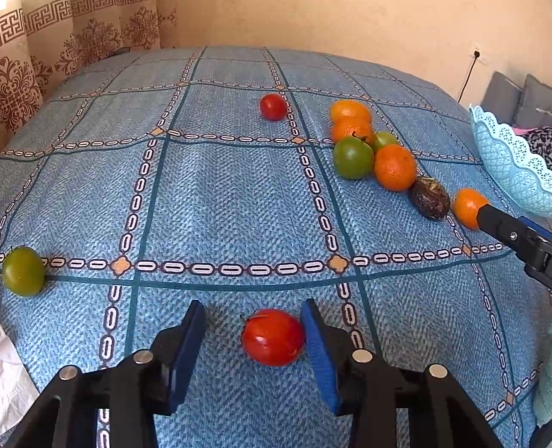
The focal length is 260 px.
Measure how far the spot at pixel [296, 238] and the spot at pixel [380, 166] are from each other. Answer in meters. It comes to 0.093 m.
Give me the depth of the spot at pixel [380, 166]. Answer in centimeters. That's 19.2 cm.
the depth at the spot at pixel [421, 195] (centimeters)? Around 18.9 cm.
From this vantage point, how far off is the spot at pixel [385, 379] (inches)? I'd estimate 2.5 in.
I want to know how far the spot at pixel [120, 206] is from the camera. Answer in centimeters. 15.5 cm, roughly.
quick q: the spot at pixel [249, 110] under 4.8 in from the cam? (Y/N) N
